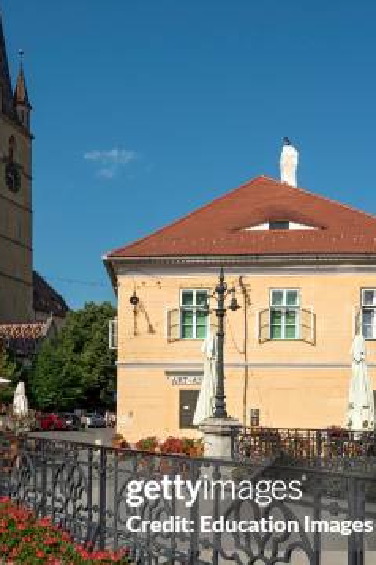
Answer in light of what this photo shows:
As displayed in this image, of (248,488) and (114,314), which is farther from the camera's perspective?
(114,314)

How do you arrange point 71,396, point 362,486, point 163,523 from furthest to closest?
1. point 71,396
2. point 163,523
3. point 362,486

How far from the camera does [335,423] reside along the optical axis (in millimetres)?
22623

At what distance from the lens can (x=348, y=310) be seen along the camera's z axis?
23132 mm

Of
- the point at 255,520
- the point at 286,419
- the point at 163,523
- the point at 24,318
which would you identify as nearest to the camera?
the point at 255,520

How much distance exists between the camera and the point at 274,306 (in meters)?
23.5

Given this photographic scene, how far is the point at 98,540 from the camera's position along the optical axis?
6.01 m

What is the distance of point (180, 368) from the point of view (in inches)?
922

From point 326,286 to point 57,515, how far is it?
17.7m

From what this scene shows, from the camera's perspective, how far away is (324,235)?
78.3 ft

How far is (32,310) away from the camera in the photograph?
7032 centimetres

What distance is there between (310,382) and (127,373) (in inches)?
241

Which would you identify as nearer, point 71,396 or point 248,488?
point 248,488

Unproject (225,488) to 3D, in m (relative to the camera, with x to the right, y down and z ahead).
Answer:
(0.29, 1.62, 5.43)

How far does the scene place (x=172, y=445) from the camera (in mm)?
17535

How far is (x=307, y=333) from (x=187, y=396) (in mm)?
4502

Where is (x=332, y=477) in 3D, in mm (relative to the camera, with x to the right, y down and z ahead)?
(811, 1093, 3873)

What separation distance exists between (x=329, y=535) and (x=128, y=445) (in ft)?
43.8

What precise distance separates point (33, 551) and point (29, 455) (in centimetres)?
113

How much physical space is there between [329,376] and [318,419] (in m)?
1.45

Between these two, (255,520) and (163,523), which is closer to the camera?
(255,520)

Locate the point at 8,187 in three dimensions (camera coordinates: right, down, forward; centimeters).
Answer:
(-1686, -892, 6699)

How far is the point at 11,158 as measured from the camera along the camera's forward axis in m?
68.0
